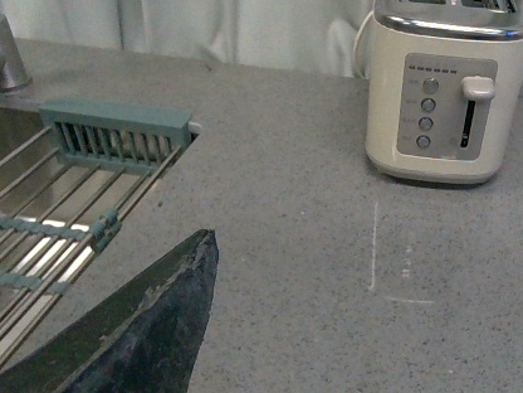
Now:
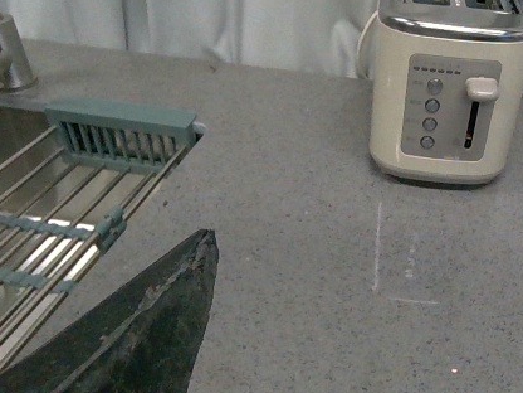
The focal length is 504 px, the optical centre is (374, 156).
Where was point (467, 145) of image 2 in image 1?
[463, 144]
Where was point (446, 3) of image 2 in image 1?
[442, 1]
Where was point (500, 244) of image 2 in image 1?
[497, 244]
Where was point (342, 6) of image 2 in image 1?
[338, 6]
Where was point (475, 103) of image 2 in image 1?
[471, 103]
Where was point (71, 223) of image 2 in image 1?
[66, 224]
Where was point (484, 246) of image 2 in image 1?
[481, 245]
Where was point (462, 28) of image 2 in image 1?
[458, 27]
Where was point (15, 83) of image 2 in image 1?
[9, 84]
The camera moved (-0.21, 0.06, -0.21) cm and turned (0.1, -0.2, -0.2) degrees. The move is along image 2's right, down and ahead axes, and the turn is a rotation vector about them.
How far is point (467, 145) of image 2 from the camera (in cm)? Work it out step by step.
Match in image 1: (463, 144)
Lens distortion: small
Without the rotation = (463, 144) rotated by (-0.1, 0.2, 0.2) degrees = (465, 145)
Parallax in x = 465 - 467 = -2 px, too small to triangulate
Depth ≈ 49.6 cm
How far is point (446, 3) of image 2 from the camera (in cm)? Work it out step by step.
Match in image 1: (442, 1)
Lens distortion: small
Without the rotation = (442, 1) rotated by (-0.1, 0.2, 0.2) degrees = (444, 2)
Parallax in x = 444 - 446 = -2 px, too small to triangulate
Depth ≈ 49.4 cm
